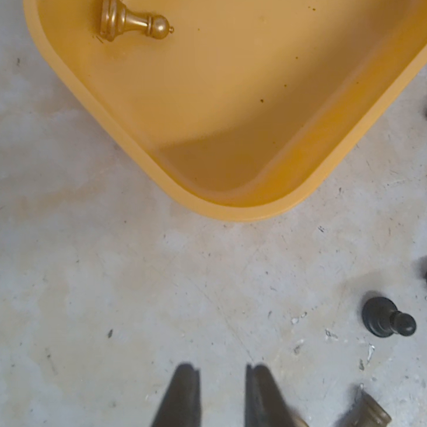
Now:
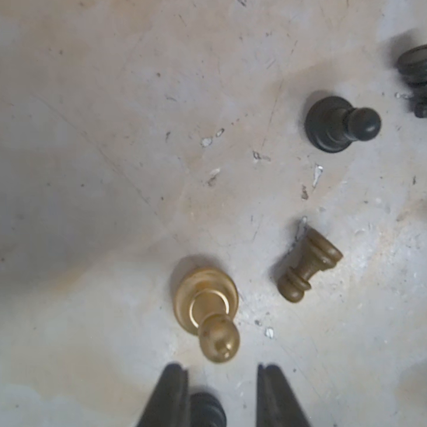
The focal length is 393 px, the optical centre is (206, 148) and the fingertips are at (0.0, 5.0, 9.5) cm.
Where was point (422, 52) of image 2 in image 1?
out of view
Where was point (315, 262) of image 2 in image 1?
[371, 422]
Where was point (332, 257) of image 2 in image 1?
[383, 419]
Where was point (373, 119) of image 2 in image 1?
[411, 322]
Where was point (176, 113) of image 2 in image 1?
[276, 299]
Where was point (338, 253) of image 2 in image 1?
[388, 416]
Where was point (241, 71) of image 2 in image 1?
[319, 274]
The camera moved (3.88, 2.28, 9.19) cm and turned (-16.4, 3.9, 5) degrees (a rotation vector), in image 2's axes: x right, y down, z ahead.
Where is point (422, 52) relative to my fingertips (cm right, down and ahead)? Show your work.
In image 1: out of view, so can't triangulate
Estimated depth: about 15.5 cm
Right of the camera: about 8.5 cm
Down from the camera: about -3.6 cm
From the fingertips = (right, down, depth) - fingertips = (8.5, -3.6, 15.5) - (0.0, 5.0, 9.5) = (8.5, -8.6, 6.0) cm
Between the fingers? no
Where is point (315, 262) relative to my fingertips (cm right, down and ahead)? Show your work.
In image 1: (371, 422)
Lens distortion: small
Without the rotation = (371, 422) rotated by (16.4, -3.9, -5) degrees = (336, 264)
Disparity in x = 336 - 315 = 21 px
Pixels from centre = 336 - 206 = 130 px
Depth = (focal length * move right - pixels from centre * move ahead) / disparity = (393 * 3.88 - 130 * 9.19) / 21 = (1524.84 - 1194.7) / 21 = 330.14 / 21 = 15.7 cm
Right of the camera: about 4.4 cm
Down from the camera: about 4.3 cm
From the fingertips = (right, down, depth) - fingertips = (4.4, 4.3, 15.7) - (0.0, 5.0, 9.5) = (4.4, -0.7, 6.2) cm
Between the fingers? no
